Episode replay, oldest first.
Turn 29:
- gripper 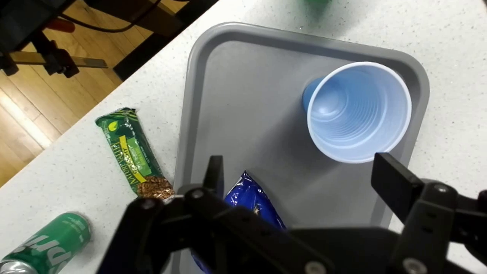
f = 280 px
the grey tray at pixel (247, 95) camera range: 14 in
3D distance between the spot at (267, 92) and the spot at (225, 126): 3 in
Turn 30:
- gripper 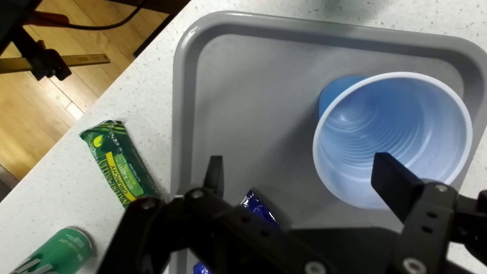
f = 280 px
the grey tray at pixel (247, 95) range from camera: 12 in
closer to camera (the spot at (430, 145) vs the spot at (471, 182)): the spot at (430, 145)
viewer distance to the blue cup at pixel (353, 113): 11 in
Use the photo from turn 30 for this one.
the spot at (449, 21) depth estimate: 10 in
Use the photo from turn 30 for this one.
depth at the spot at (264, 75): 11 in
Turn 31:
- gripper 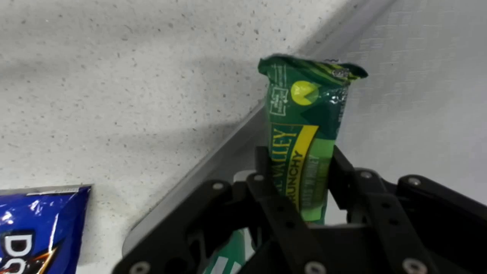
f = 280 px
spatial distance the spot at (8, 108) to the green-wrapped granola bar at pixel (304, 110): 8 in
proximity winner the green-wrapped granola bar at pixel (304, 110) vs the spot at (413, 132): the green-wrapped granola bar at pixel (304, 110)
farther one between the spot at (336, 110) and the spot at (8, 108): the spot at (8, 108)
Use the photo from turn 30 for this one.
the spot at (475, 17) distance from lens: 10 in
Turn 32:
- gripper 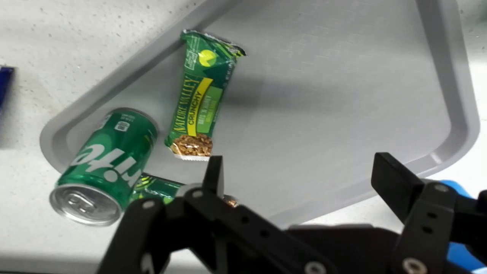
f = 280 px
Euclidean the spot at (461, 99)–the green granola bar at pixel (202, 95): 10 in
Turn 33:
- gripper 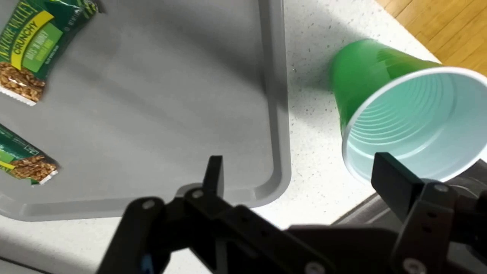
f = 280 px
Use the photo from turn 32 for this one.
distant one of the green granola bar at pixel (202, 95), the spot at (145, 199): the green granola bar at pixel (202, 95)
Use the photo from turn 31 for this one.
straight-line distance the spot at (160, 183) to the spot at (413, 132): 9 in
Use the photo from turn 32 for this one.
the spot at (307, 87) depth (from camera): 11 in
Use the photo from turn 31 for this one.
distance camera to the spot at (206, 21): 7 in
